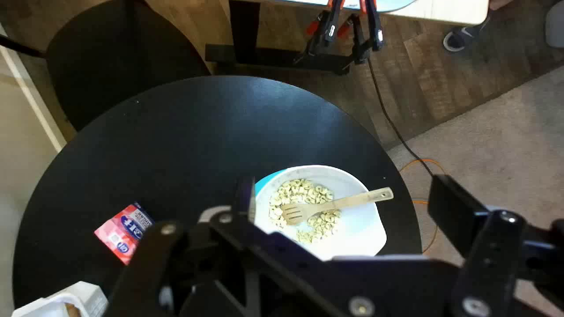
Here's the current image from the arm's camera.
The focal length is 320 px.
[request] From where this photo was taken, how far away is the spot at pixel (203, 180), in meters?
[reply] 0.824 m
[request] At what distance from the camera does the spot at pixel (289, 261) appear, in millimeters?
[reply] 87 mm
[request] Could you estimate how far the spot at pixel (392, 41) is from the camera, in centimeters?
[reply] 177.8 cm
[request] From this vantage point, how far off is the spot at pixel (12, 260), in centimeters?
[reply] 79.7 cm
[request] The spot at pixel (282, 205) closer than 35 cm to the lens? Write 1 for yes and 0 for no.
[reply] 0
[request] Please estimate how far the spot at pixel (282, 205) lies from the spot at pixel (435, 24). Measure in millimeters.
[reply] 1556 mm
